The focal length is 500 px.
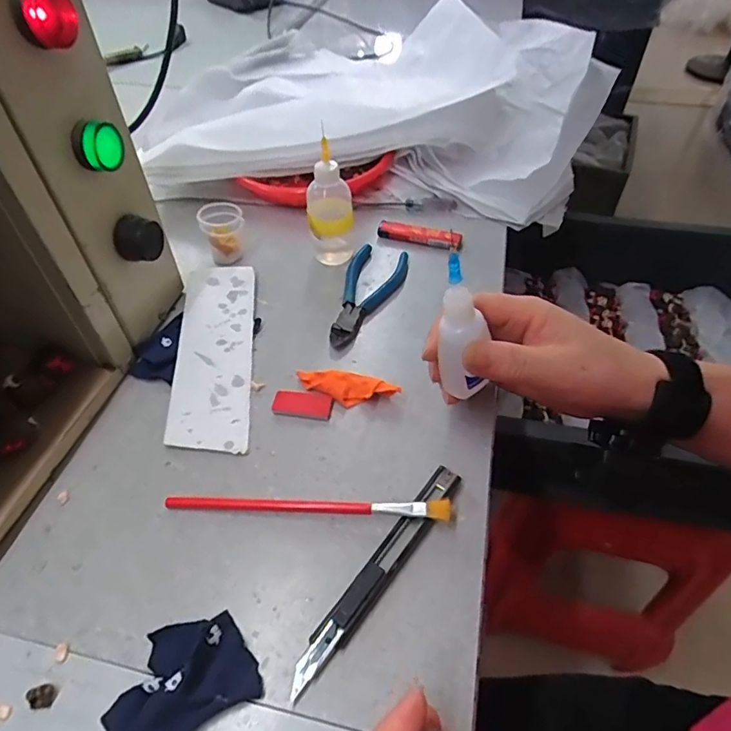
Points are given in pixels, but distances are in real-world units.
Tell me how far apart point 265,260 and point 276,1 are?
2.722 feet

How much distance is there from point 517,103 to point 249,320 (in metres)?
0.466

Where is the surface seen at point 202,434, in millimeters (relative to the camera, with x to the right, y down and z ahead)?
(-108, 46, 335)

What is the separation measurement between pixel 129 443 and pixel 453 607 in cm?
22.7

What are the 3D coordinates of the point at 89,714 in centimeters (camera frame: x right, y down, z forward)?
(-12.9, 16.3, 23.4)

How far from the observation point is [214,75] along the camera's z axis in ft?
2.265

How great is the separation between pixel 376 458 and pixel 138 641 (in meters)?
0.163

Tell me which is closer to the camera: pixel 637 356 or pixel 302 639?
pixel 302 639

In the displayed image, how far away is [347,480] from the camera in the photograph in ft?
1.034

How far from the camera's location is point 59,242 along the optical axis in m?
0.298

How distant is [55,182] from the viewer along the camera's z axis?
0.944 ft

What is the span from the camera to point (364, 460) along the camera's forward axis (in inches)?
12.80

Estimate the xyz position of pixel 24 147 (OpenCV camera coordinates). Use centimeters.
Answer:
(-18.0, -11.5, 26.5)

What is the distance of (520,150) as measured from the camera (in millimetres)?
564

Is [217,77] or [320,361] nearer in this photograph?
[320,361]

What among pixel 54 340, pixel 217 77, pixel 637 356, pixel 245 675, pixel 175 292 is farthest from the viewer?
pixel 217 77

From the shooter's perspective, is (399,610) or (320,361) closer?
(399,610)

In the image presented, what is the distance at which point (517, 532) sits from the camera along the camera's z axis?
690 millimetres

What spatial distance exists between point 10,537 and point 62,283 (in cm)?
15.2

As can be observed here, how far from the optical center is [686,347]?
2.265 feet

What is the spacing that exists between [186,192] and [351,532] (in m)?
0.433

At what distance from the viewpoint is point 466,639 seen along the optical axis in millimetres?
255

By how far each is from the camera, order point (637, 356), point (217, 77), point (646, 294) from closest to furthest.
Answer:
point (637, 356) < point (217, 77) < point (646, 294)
